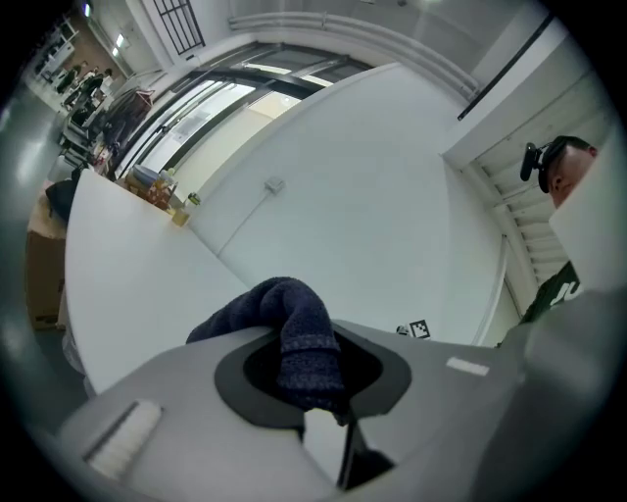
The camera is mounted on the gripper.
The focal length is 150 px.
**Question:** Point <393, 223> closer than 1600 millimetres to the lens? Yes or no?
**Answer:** Yes

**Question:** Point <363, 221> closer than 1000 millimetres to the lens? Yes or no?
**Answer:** Yes

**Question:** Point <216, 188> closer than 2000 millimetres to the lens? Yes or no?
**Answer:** Yes

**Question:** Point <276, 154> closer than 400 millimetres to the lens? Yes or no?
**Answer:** No

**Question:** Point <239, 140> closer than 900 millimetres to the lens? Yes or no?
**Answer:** No

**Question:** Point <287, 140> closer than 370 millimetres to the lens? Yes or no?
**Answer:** No

